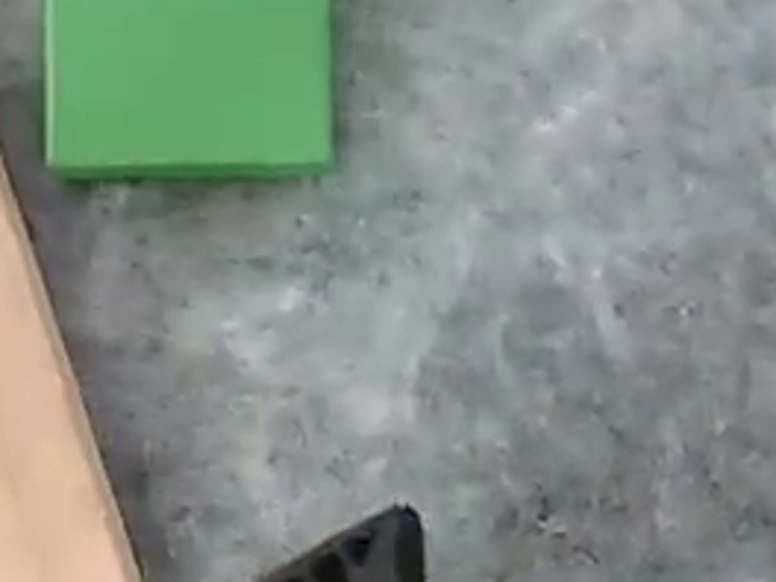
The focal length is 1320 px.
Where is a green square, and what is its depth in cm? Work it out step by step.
Location: (183, 33)
Edges: (46, 36), (334, 32)
Size in pixels = √((334 − 46)² + (36 − 32)²) = 288 px
Real size ≈ 3.6 cm
Depth = focal length × real size ÷ size in pixels = 1320 × 3.6 ÷ 288 = 16.5 cm
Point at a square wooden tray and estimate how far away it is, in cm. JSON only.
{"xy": [13, 301], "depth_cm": 16.3}
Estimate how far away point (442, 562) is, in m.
0.17
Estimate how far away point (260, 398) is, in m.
0.17
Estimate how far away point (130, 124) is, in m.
0.17
